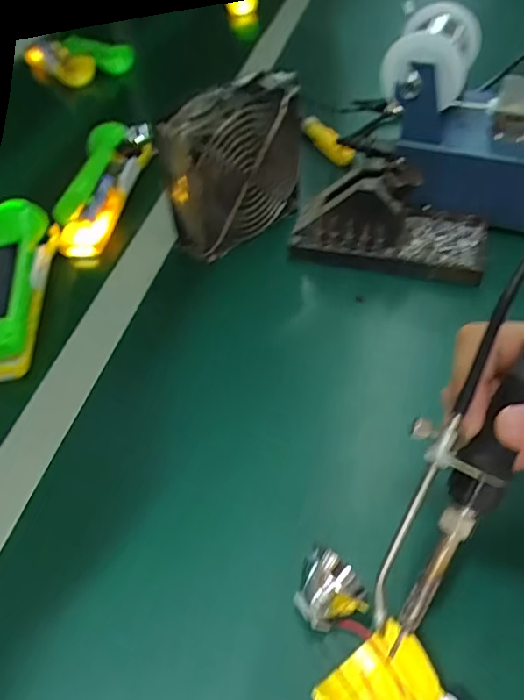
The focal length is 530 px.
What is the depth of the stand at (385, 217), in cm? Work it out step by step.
Edges: (300, 214), (486, 244)
Real size ≈ 15.9 cm
Size in the image = √((486 − 300)² + (244 − 214)²) = 188 px
Distance from the camera = focal length × real size ÷ size in the image = 530 × 15.9 ÷ 188 = 44.8 cm
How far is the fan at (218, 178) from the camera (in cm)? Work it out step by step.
Edges: (224, 84), (224, 256)
Real size ≈ 15.0 cm
Size in the image = 256 − 84 = 172 px
Distance from the camera = focal length × real size ÷ size in the image = 530 × 15.0 ÷ 172 = 46.2 cm
